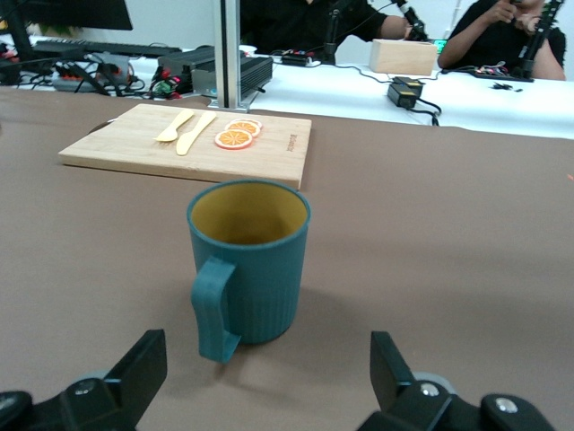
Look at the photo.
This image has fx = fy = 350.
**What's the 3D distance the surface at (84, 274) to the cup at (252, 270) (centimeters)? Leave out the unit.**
18.4

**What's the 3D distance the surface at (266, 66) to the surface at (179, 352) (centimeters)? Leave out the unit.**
82.2

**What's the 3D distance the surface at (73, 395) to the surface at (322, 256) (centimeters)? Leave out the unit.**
26.2

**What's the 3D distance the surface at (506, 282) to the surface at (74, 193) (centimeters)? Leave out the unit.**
48.0

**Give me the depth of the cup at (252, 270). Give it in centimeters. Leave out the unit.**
21.1

